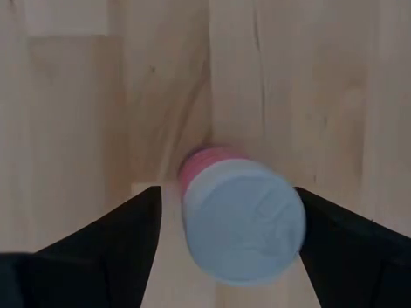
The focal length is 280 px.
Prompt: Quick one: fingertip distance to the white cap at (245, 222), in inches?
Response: approx. 1.0 inches

